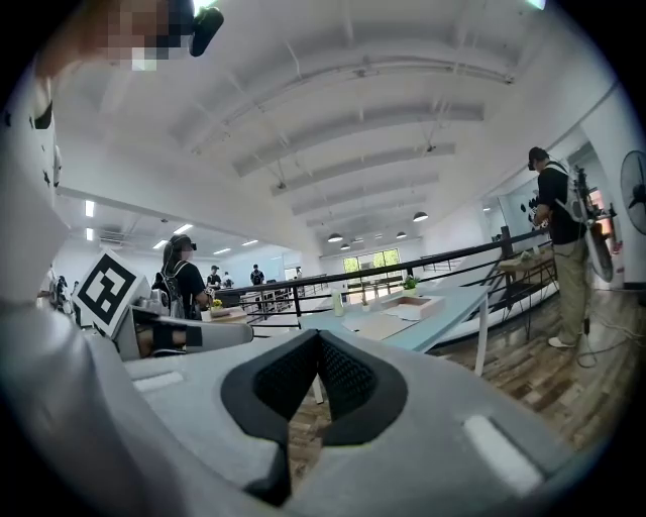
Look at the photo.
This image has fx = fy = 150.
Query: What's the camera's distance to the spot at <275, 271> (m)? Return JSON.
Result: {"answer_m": 5.49}
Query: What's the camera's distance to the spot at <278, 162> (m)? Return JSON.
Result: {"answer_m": 3.06}
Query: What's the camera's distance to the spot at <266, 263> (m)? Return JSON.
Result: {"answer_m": 5.50}
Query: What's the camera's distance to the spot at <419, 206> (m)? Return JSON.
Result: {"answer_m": 5.58}
